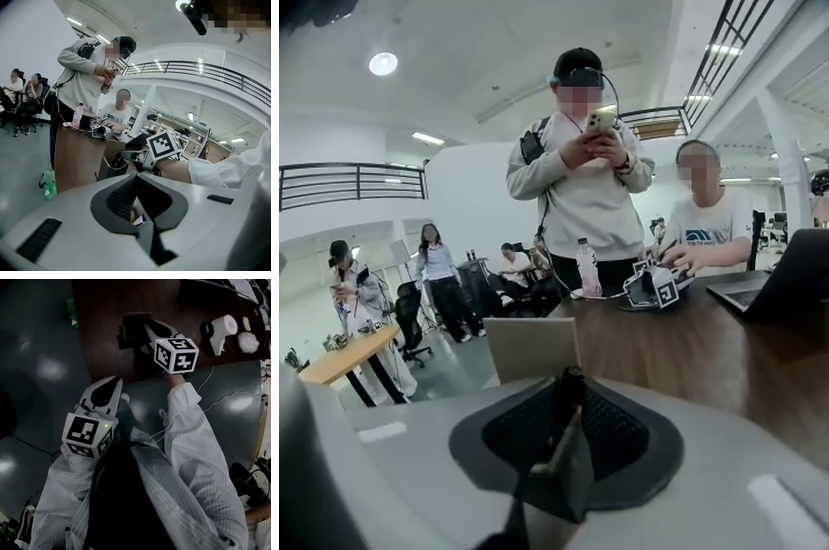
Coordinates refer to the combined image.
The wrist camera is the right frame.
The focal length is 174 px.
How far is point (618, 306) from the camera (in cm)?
50.2
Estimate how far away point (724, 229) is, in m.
0.60
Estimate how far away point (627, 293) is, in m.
0.48
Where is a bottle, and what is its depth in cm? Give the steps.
Pixel: (588, 267)
Edge pixels: (582, 238), (593, 297)
Span in pixels = sqrt((593 - 582)^2 + (297 - 238)^2) = 60 px
True span: about 20.2 cm
Distance = focal length * true span / span in pixels = 174 * 20.2 / 60 = 58.6 cm
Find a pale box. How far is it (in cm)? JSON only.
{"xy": [529, 346], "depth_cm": 12.0}
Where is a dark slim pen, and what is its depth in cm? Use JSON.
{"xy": [568, 395], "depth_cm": 10.5}
